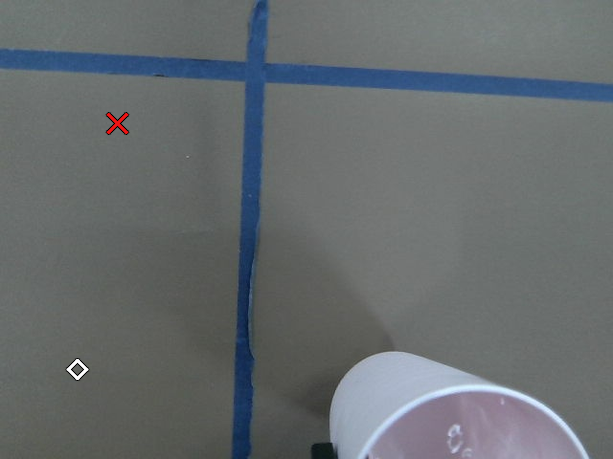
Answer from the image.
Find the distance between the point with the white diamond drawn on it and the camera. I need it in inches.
8.7
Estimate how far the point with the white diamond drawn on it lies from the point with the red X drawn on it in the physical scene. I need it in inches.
4.9
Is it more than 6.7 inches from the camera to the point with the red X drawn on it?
Yep.
